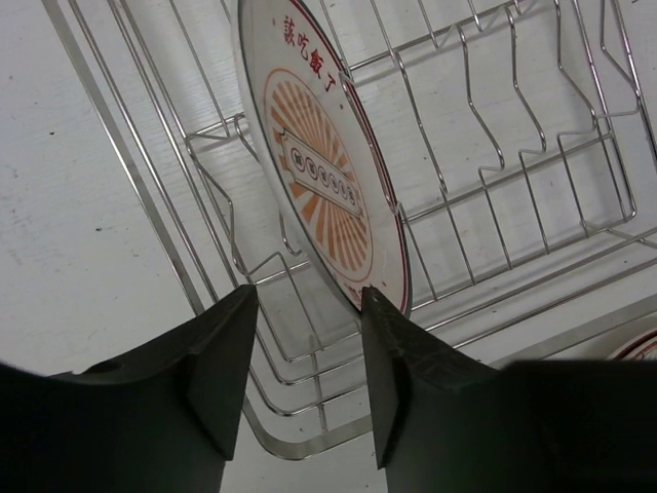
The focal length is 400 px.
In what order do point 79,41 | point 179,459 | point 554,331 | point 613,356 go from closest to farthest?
1. point 179,459
2. point 79,41
3. point 613,356
4. point 554,331

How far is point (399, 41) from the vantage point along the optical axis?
290 millimetres

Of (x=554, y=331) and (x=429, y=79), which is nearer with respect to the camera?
(x=429, y=79)

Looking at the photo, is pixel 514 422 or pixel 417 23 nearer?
pixel 514 422

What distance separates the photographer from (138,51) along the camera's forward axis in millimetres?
280

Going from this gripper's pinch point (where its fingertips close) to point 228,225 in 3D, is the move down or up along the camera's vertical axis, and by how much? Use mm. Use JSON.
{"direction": "up", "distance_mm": 35}

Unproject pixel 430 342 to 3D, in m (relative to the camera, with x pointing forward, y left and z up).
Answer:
(0.091, -0.025, -0.021)

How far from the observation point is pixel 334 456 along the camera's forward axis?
1.092 ft

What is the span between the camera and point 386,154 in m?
0.300

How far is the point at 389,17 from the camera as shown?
0.941 ft

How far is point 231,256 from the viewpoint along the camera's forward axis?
305 millimetres

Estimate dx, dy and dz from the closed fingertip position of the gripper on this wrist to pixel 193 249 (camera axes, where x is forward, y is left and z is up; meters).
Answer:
(0.153, 0.090, 0.018)

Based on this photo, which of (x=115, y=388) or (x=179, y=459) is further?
(x=179, y=459)

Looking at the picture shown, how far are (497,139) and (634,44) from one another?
12.4cm

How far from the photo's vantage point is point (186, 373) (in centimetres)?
7.8

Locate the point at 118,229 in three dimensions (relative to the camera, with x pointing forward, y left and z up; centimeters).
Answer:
(29.7, 15.0, 1.5)

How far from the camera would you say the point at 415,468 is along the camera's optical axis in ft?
0.233

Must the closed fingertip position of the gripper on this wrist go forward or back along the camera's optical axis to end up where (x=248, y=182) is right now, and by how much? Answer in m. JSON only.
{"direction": "forward", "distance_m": 0.148}

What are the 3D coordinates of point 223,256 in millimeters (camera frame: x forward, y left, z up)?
(304, 73, -4)

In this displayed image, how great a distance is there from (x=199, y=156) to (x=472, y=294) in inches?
9.24

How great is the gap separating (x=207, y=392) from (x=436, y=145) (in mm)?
263

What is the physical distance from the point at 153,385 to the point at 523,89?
328 mm

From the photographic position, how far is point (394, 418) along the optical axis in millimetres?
79

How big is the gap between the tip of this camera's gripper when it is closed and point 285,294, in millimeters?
164

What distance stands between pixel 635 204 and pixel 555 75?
0.122 metres

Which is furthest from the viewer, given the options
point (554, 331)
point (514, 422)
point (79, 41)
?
point (554, 331)

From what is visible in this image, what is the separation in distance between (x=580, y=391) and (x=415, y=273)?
0.945 feet
